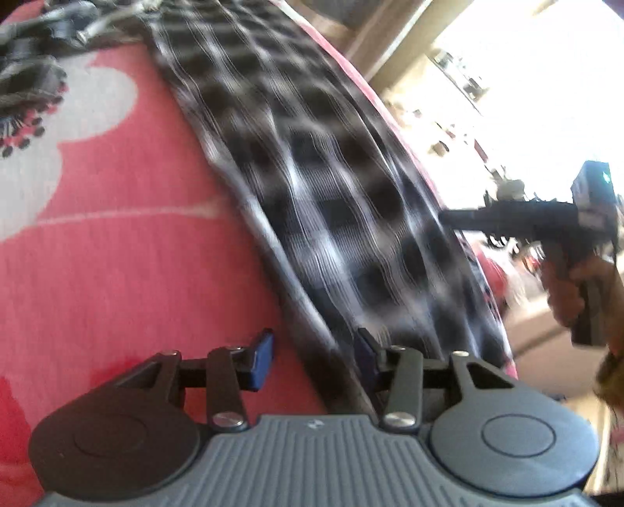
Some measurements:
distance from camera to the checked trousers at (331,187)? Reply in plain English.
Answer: 21.3cm from the camera.
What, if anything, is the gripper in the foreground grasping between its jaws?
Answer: Nothing; its jaws are open
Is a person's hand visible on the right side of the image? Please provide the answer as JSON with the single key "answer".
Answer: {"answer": "yes"}
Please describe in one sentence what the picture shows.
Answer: A black and grey gripper is positioned over a dark checked garment lying on a pinkish-red floral bed cover, while a hand at the right holds a black device.
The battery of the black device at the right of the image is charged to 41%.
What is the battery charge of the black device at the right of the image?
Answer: 41%
